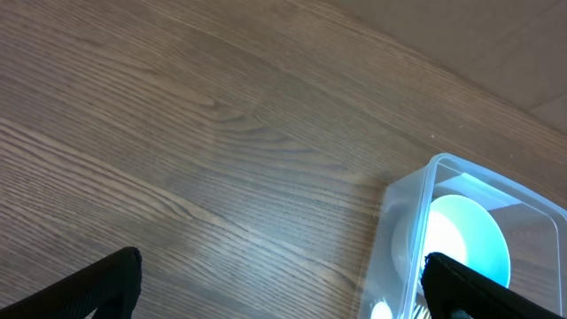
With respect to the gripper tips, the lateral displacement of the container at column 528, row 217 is 28 cm right.
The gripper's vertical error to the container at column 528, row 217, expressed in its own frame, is 13 cm down.
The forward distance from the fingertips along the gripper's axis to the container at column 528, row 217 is 20 cm.
